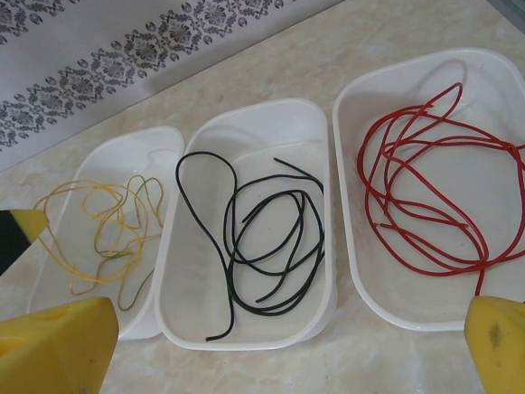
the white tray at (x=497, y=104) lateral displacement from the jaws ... Right: 0.199 metres.
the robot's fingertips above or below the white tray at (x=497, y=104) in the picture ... Below.
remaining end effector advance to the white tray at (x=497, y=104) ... 0.264 metres.
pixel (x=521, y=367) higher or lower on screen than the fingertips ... Lower.
